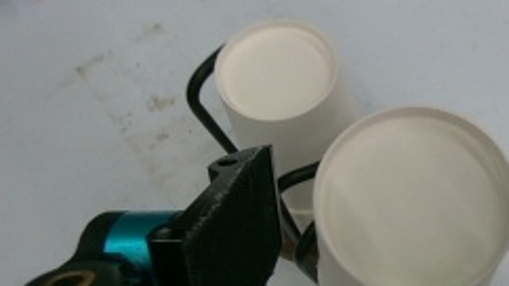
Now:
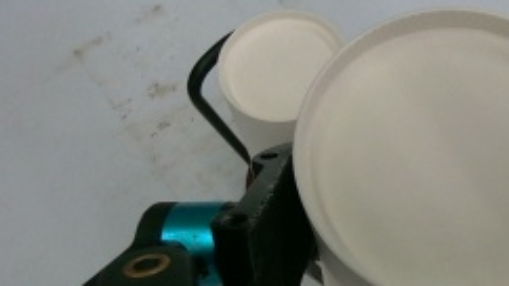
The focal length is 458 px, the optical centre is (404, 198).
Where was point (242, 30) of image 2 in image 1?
[237, 39]
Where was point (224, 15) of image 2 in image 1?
[221, 33]
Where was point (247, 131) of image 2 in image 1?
[242, 132]
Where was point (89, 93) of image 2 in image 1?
[90, 108]
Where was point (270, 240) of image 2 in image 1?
on the gripper
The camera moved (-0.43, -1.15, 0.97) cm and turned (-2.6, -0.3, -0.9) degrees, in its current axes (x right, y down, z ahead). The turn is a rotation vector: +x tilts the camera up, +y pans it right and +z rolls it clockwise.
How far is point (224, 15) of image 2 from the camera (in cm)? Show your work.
Same point in image 1: (221, 33)
Lens distortion: small
Without the rotation = (221, 33) rotated by (2.6, 0.3, 0.9) degrees = (223, 7)
Parallax in y = 7 − 15 = -8 px, too small to triangulate
Estimated depth ≈ 36.9 cm
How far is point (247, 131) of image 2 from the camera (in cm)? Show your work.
Same point in image 1: (242, 132)
Lens distortion: small
Without the rotation = (242, 132) rotated by (2.6, 0.3, 0.9) degrees = (245, 108)
Parallax in y = 108 − 131 = -23 px
Pixels from centre = 108 − 198 = -90 px
Depth = (focal length × move down − pixels from centre × move ahead) / parallax = (458 × (-1.15) − (-90) × 0.97) / (-23) = (-526.7 − (-87.3)) / (-23) = -439.4 / (-23) = 19.1 cm
